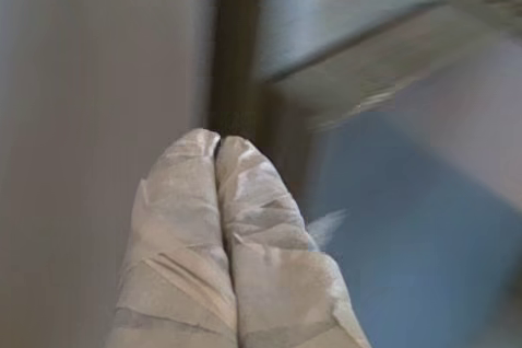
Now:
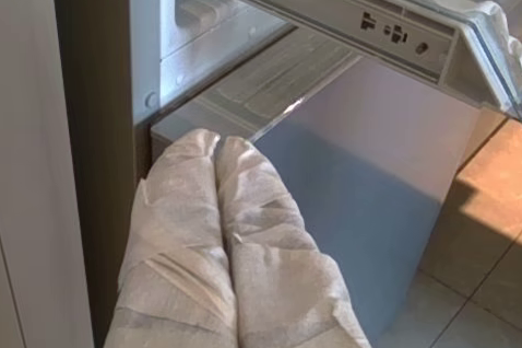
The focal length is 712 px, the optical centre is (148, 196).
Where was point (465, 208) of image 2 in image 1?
out of view
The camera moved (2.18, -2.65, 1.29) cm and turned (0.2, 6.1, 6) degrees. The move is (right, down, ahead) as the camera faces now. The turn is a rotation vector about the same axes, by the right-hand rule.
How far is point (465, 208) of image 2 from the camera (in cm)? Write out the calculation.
Match in image 1: out of view, so can't triangulate
Depth by eye ≈ 145.0 cm
